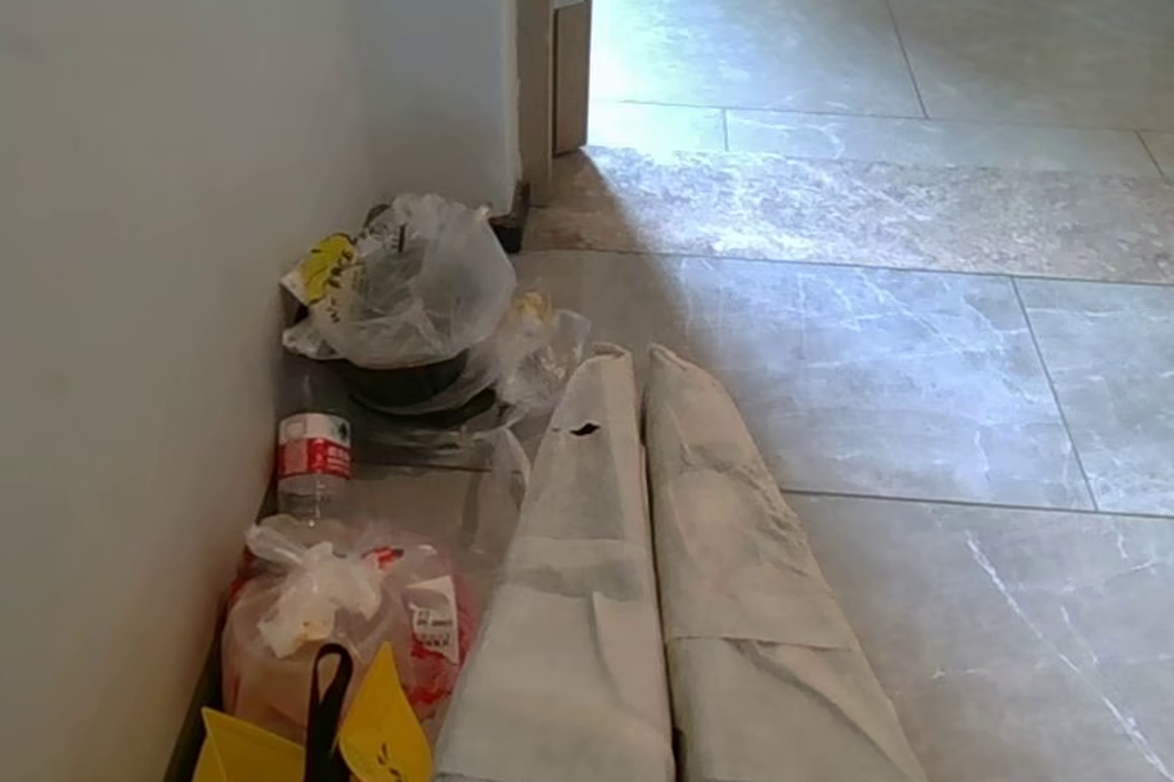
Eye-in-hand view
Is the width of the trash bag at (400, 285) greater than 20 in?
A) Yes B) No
B
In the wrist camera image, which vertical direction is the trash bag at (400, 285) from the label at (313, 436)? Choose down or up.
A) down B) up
B
